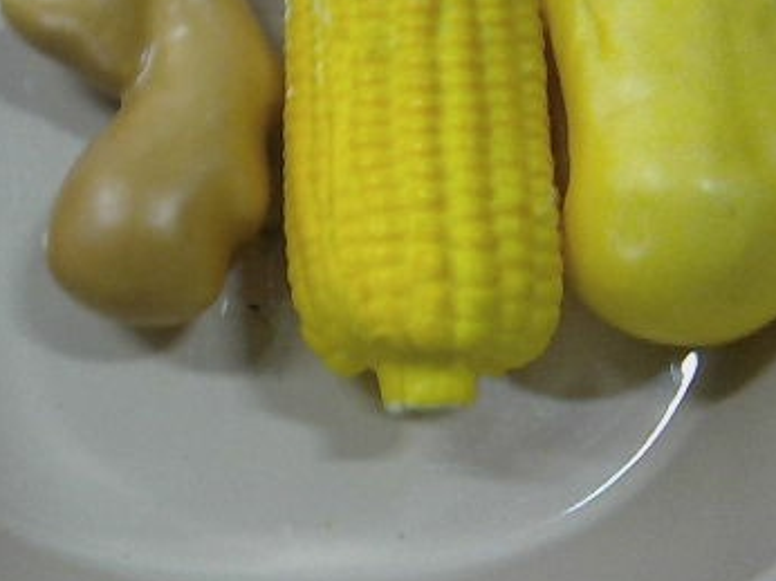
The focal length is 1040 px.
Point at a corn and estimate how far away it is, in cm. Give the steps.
Location: (418, 194)
Endpoints: (288, 52), (541, 52)
Span in the image = 541 - 288 = 253 px
Physical span ≈ 4.8 cm
Distance = focal length · physical span / span in the image = 1040 · 4.8 / 253 = 19.7 cm
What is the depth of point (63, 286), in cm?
20.2
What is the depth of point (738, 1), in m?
0.190
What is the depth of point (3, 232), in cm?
22.6
